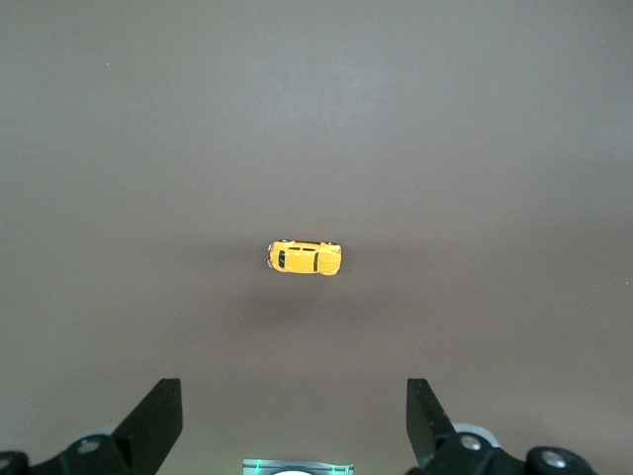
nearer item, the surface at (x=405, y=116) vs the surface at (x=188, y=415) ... surface at (x=405, y=116)
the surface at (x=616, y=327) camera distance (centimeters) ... 62
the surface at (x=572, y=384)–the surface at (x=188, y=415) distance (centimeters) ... 65
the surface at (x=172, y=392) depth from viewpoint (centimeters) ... 14
